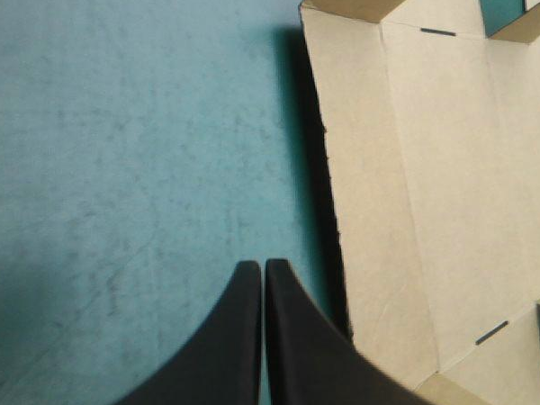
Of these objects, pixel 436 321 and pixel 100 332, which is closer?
pixel 100 332

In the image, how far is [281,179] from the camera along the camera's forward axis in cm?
27.8

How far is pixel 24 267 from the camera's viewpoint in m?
0.19

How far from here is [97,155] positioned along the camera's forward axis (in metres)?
0.21

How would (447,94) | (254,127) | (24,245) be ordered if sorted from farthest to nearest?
(447,94) > (254,127) > (24,245)

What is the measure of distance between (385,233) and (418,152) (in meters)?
0.08

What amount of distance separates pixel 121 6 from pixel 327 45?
0.439 feet

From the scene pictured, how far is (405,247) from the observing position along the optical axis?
0.33 metres

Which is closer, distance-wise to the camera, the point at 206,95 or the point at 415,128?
the point at 206,95

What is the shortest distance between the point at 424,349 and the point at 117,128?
0.859ft

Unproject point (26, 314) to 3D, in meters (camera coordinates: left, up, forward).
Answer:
(0.101, -0.046, 0.188)

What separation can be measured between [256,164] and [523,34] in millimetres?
377

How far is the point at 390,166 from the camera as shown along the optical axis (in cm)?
32.8

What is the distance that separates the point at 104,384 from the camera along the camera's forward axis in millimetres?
204

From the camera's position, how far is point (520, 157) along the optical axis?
46.7cm

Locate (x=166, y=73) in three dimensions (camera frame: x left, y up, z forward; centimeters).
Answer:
(5.5, 6.9, 23.3)

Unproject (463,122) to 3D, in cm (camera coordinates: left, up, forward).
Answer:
(-17.4, 7.2, 40.2)

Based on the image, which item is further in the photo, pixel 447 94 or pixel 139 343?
pixel 447 94

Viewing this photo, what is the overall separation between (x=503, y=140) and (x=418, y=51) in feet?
0.49

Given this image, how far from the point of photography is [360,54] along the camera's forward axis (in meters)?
0.31

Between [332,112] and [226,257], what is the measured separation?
0.389ft

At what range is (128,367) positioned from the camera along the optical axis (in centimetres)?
21.1

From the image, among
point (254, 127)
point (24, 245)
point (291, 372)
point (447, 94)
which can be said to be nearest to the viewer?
point (291, 372)
